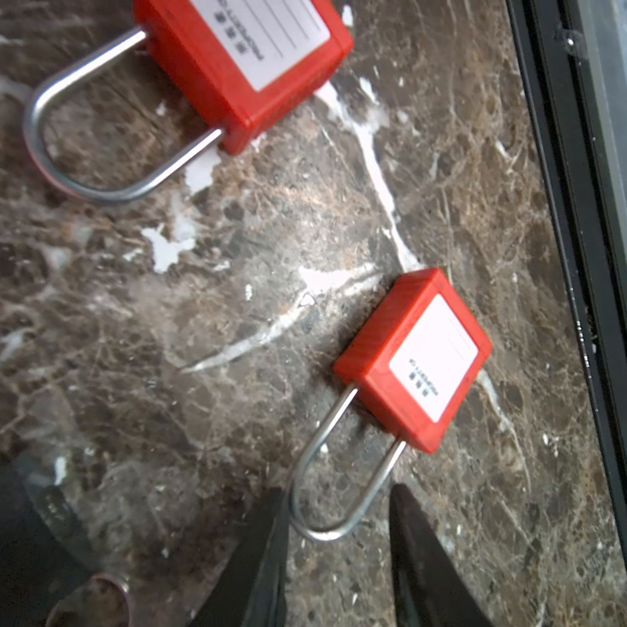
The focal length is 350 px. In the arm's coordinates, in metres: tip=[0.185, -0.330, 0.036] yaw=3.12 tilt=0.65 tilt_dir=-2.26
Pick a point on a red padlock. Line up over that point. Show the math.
Red padlock: at (247, 55)
Going straight down, the gripper lands at: (304, 473)
Offset right in the image ≈ -0.022 m
Offset up in the image ≈ 0.111 m
Image right, in the arm's axes = (cos(yaw), sin(yaw)) = (cos(3.12), sin(3.12)) = (-1.000, 0.022)
Image up, in the arm's axes = (-sin(yaw), cos(yaw)) = (-0.022, -1.000)
Move = offset right × image right + offset up × image up = -0.022 × (-1.000, 0.022) + 0.111 × (-0.022, -1.000) = (0.020, -0.111) m
Goal = tip + move = (0.185, -0.330) + (0.020, -0.111) = (0.205, -0.441) m
Distance to move = √(0.020² + (-0.111)²) = 0.113 m
Lined up before the move (within 0.02 m)? 0.113 ≥ 0.02, so no
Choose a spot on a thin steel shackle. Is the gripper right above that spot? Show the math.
Thin steel shackle: at (59, 85)
Going straight down, the gripper lands at: (304, 473)
Offset right in the image ≈ -0.063 m
Offset up in the image ≈ 0.098 m
Image right, in the arm's axes = (cos(yaw), sin(yaw)) = (cos(3.12), sin(3.12)) = (-1.000, 0.022)
Image up, in the arm's axes = (-sin(yaw), cos(yaw)) = (-0.022, -1.000)
Move = offset right × image right + offset up × image up = -0.063 × (-1.000, 0.022) + 0.098 × (-0.022, -1.000) = (0.061, -0.099) m
Goal = tip + move = (0.185, -0.330) + (0.061, -0.099) = (0.246, -0.429) m
Distance to move = √(0.061² + (-0.099)²) = 0.116 m
Lined up (within 0.02 m)? 0.116 ≥ 0.02, so no
